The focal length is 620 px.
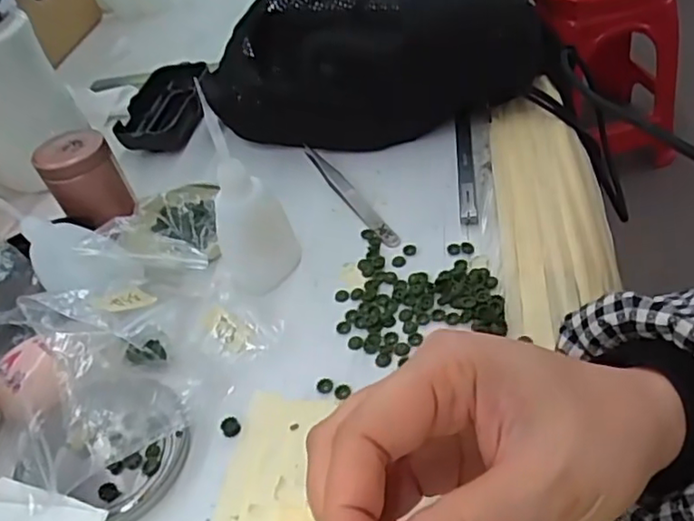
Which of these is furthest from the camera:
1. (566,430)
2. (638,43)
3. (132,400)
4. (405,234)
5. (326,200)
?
(638,43)

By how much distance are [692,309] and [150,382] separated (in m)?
0.274

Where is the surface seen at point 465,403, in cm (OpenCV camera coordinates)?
(3.6, 4.3, 18.4)

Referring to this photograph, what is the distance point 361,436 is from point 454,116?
13.20 inches

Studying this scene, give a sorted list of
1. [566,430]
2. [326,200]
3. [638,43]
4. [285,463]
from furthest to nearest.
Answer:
[638,43]
[326,200]
[285,463]
[566,430]

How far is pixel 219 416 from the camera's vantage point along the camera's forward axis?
315mm

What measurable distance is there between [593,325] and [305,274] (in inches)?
7.26

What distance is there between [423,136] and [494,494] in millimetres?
325

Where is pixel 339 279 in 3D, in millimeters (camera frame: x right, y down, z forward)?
(-4, 11, 373)

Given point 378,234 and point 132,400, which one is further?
point 378,234

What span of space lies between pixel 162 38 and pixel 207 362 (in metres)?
0.483

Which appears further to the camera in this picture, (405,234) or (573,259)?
(405,234)

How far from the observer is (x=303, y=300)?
1.210 ft

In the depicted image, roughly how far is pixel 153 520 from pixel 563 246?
249mm

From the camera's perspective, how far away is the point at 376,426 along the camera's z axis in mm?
178

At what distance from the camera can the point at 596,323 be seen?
0.254m

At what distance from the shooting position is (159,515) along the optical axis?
0.288 metres

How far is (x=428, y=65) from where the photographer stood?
0.421m

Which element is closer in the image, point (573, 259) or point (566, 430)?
point (566, 430)

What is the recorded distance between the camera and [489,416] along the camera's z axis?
185 millimetres

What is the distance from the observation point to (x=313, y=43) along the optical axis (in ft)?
1.414

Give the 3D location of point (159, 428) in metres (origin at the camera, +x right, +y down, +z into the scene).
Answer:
(-0.092, 0.083, 0.319)

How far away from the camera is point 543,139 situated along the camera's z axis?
42.7 centimetres
